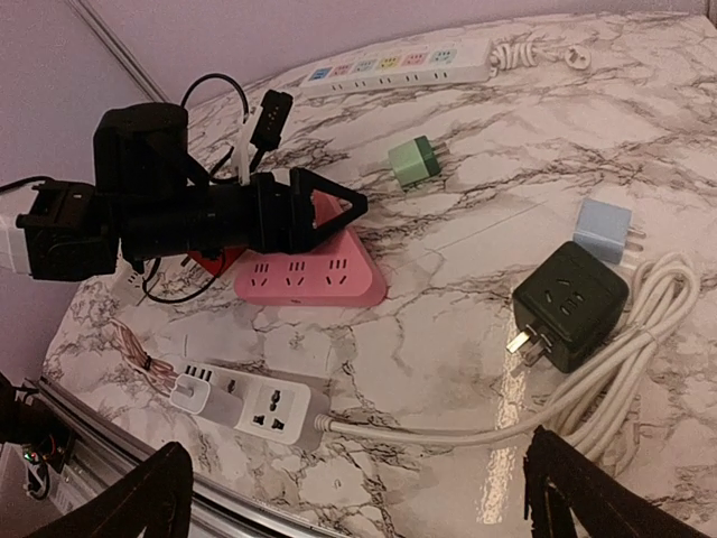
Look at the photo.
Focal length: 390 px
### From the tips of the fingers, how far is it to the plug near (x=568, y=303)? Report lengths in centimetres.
17.2 centimetres

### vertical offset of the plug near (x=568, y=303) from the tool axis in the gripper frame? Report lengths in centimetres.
down: 2.0 centimetres

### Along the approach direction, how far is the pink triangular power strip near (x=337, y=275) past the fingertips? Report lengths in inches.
8.9 inches

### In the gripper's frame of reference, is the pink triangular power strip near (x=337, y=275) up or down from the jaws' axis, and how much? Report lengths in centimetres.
down: 5.9 centimetres

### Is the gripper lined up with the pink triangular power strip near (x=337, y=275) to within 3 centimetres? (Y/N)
N

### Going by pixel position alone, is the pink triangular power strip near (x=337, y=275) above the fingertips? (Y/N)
Y

